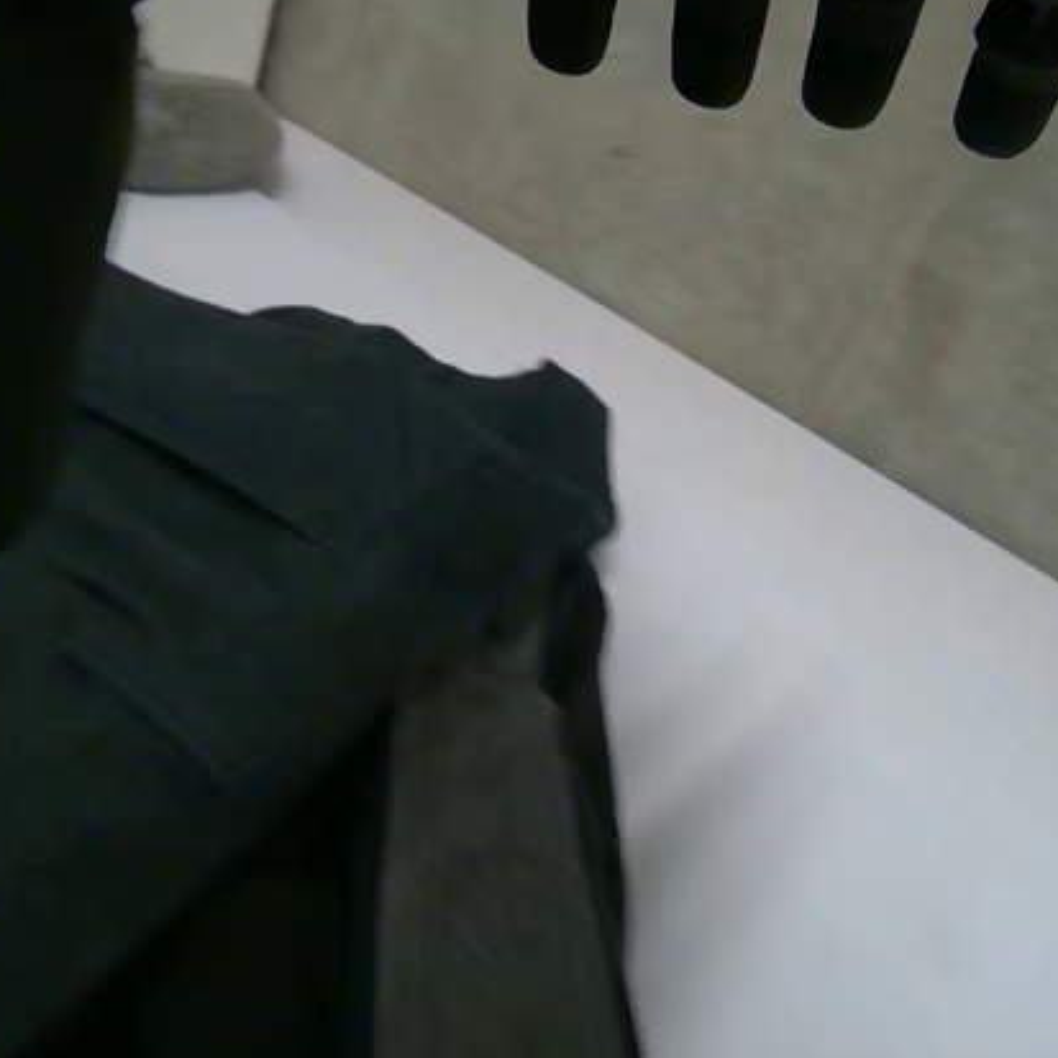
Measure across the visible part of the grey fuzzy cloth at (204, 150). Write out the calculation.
Real size ~ 7.0 cm
Opposite edges: (199, 194), (213, 77)
Apparent size = sqrt((213 - 199)**2 + (194 - 77)**2) = 118 px
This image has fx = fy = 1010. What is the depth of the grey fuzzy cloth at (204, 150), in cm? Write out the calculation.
Depth = focal length * real size / apparent size = 1010 * 7.0 / 118 = 59.9 cm
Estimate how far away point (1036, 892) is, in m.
0.32
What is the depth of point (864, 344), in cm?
62.4
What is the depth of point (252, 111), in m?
0.63
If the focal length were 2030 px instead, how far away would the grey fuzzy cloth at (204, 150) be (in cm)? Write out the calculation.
Depth = focal length * real size / apparent size = 2030 * 7.0 / 118 = 120.4 cm
